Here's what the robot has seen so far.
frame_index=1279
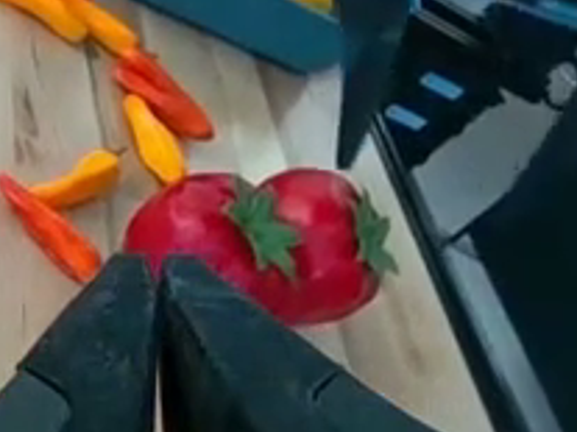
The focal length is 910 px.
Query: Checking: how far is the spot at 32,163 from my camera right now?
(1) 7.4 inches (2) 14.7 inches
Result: 2
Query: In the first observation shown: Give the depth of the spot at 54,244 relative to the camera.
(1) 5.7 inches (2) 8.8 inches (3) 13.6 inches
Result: 3
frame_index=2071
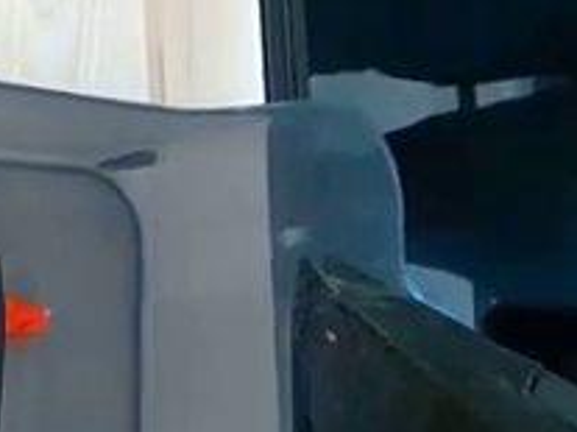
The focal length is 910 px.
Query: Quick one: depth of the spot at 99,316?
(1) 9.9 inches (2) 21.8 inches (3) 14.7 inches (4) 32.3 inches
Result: 1
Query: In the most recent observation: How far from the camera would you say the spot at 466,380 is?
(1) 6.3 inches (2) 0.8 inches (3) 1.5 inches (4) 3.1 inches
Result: 4
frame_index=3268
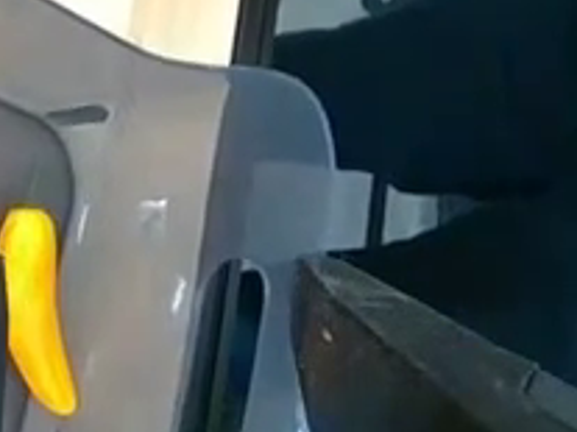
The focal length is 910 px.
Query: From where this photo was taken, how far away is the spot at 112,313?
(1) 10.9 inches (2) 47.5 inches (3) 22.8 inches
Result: 1
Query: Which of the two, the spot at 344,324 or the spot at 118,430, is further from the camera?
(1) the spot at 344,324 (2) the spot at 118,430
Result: 2
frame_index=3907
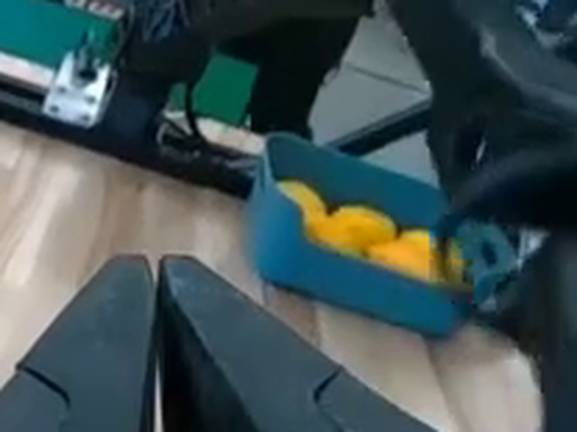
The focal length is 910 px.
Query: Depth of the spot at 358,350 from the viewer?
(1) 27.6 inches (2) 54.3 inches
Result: 1
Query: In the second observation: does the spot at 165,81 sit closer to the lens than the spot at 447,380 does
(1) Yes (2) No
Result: 2
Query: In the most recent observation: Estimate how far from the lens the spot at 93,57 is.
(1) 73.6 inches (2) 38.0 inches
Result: 2
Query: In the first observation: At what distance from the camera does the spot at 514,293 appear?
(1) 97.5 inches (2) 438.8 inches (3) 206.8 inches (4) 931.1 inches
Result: 1
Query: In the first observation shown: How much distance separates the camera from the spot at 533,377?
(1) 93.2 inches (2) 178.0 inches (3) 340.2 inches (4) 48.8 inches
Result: 1
